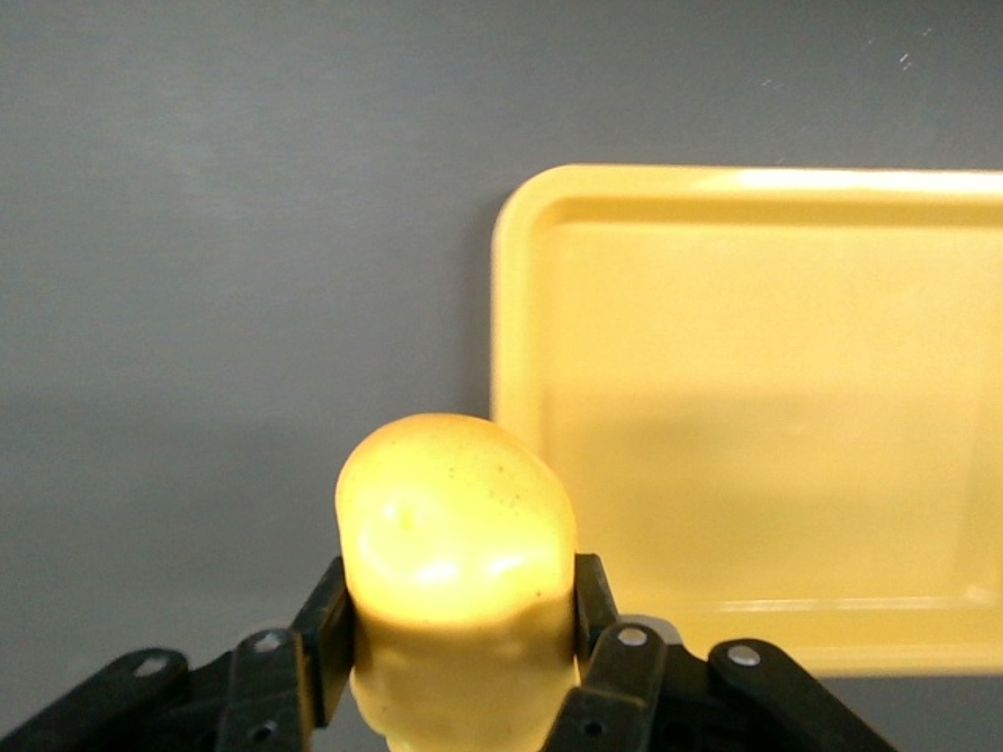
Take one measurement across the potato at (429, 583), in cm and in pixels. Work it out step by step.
Real size ≈ 5.0 cm
Opposite edges: (347, 585), (574, 580)
Apparent size = √((574 − 347)² + (585 − 580)²) = 227 px
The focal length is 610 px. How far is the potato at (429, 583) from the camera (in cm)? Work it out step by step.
Depth = focal length × real size ÷ apparent size = 610 × 5.0 ÷ 227 = 13.4 cm
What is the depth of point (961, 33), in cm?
30.1
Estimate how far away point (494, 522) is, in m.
0.127
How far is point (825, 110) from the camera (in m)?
0.305
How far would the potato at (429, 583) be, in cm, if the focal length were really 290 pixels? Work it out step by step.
Depth = focal length × real size ÷ apparent size = 290 × 5.0 ÷ 227 = 6.4 cm
